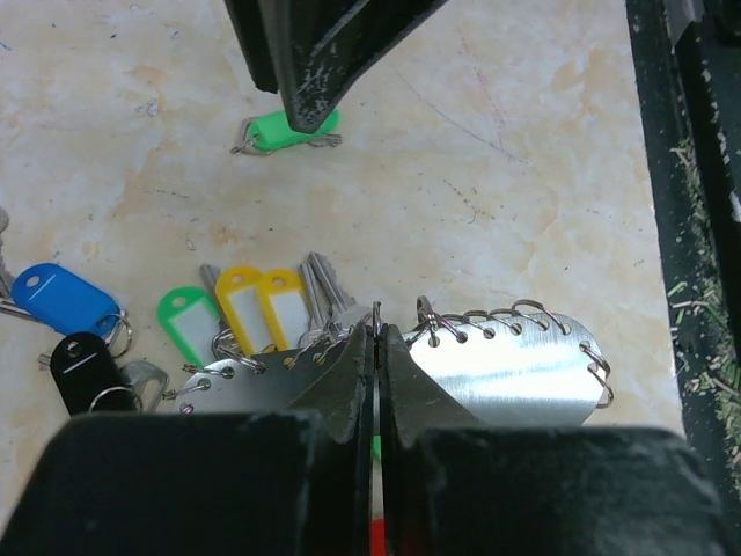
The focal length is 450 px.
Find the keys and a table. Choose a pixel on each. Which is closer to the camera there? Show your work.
Keys: pixel (261, 307), depth ≈ 19.2 cm
Table: pixel (521, 139), depth ≈ 24.3 cm
Compare the depths: 19.2 < 24.3
Answer: keys
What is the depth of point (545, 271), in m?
0.210
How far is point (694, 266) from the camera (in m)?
0.235
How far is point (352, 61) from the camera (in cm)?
16.0
